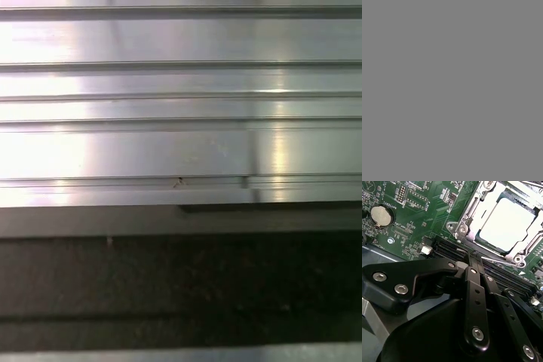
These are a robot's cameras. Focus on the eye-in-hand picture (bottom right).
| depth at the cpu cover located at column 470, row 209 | 139 mm. |
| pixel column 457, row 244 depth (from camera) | 166 mm. |
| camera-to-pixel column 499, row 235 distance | 148 mm. |
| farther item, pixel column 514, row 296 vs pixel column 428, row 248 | Pixel column 428, row 248. |
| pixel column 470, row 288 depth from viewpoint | 93 mm. |
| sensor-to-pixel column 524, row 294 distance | 190 mm. |
